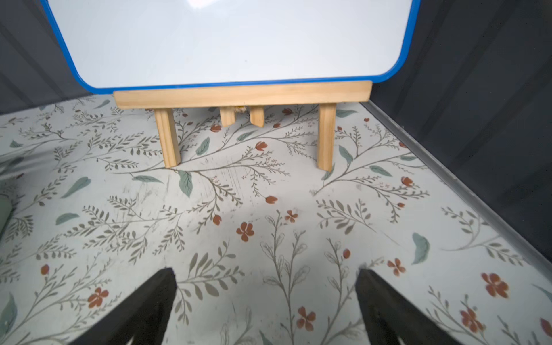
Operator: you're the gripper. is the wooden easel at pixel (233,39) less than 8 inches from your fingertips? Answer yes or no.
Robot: Yes
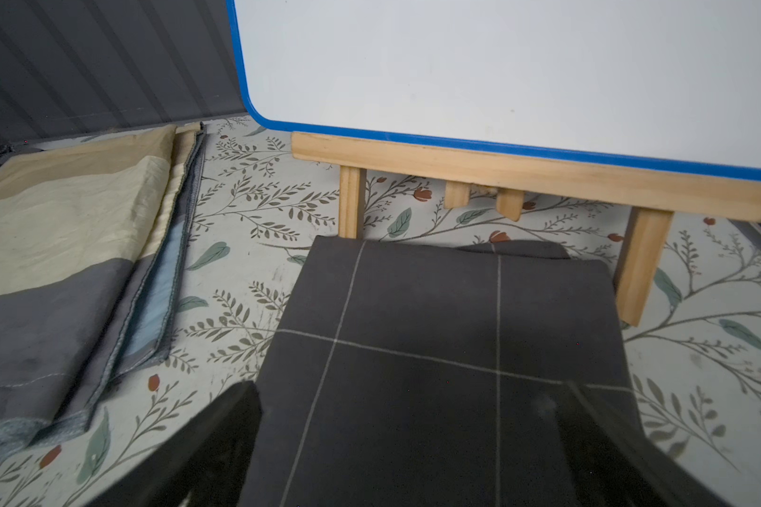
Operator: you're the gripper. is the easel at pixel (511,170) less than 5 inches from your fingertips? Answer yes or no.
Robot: Yes
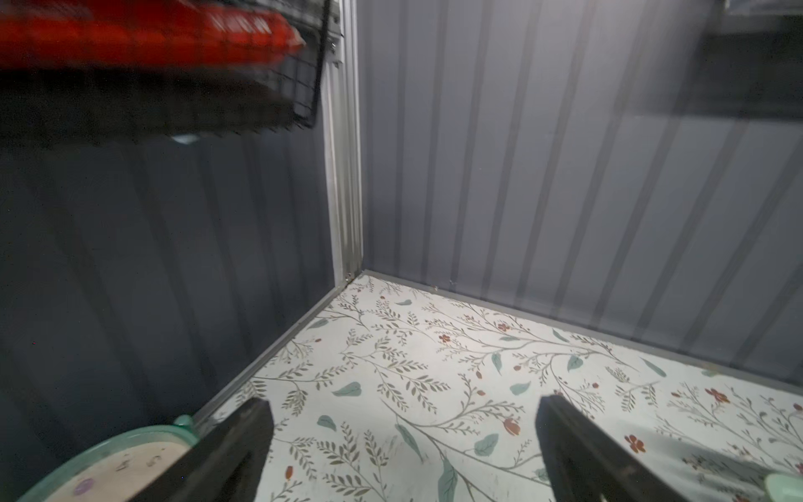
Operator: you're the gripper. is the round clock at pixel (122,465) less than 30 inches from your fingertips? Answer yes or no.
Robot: Yes
